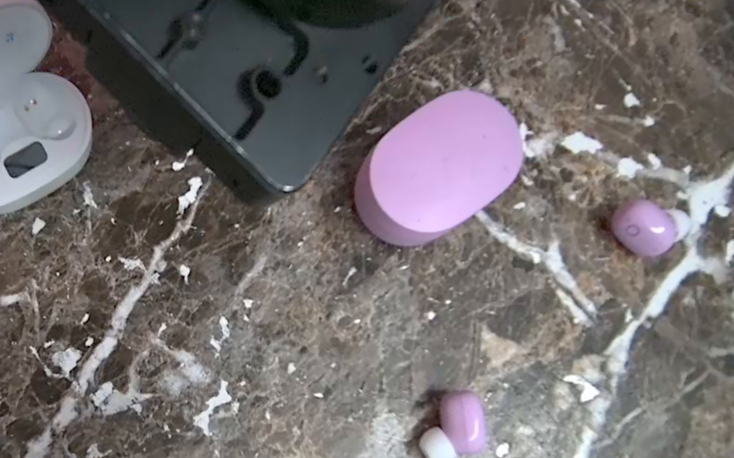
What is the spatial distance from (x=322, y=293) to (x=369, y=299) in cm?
1.8

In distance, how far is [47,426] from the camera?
0.19 metres

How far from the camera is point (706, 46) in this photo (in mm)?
319

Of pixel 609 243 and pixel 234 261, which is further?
pixel 609 243

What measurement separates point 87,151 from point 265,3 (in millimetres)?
124

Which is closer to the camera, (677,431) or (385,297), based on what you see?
(385,297)

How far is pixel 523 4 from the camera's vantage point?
11.78 inches

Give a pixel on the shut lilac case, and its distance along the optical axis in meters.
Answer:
(438, 169), 0.237 meters

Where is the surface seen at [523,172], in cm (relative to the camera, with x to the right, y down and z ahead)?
(5.6, -1.9, 27.7)

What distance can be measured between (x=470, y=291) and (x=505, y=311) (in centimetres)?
1.5

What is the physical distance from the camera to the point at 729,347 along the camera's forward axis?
282 mm

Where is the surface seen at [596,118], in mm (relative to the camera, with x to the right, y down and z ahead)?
(85, -38, 294)

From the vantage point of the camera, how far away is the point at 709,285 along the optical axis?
28.7cm

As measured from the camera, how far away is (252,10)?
0.376ft

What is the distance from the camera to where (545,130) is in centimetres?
28.5

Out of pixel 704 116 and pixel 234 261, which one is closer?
pixel 234 261

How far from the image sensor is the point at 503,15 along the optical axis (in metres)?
0.29
